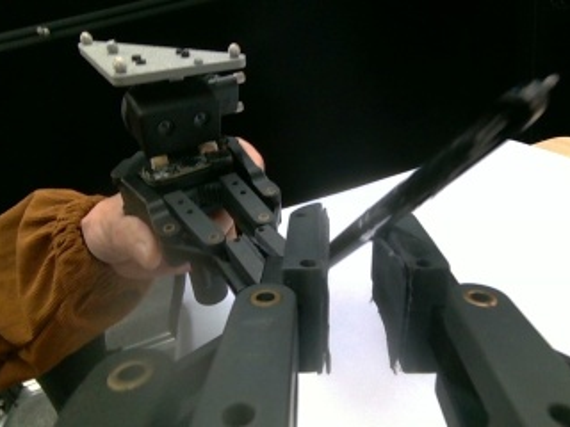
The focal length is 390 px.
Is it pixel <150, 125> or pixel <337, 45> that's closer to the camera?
Pixel <150, 125>.
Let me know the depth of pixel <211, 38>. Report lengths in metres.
0.982 m.
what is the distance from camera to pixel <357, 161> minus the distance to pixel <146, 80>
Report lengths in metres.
0.935 m.
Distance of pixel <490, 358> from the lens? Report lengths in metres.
0.054 m.
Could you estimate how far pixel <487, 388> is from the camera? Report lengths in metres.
0.052 m.
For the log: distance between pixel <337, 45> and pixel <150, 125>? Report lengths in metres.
0.924 m.
